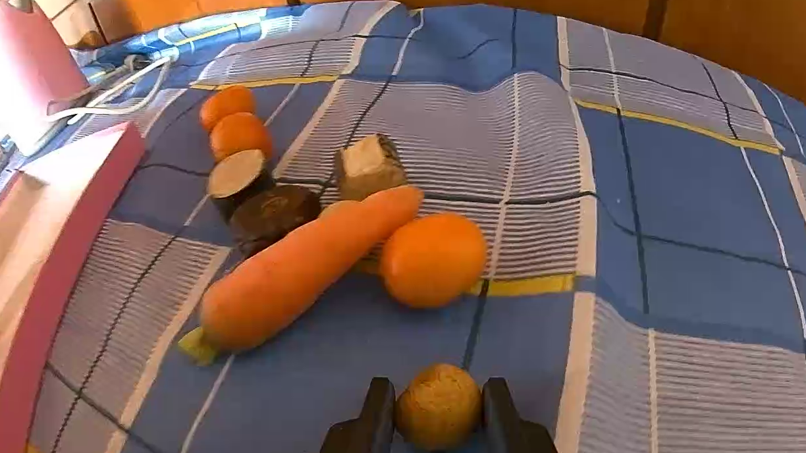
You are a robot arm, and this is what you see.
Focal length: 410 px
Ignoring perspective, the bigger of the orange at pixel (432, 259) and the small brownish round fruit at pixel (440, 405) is the orange.
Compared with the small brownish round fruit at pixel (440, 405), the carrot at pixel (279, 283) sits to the left in the photo.
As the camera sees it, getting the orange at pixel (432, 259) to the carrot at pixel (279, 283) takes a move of 5.6 cm to the left, 0.8 cm down and 0.2 cm back.
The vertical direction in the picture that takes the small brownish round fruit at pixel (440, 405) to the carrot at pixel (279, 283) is up.
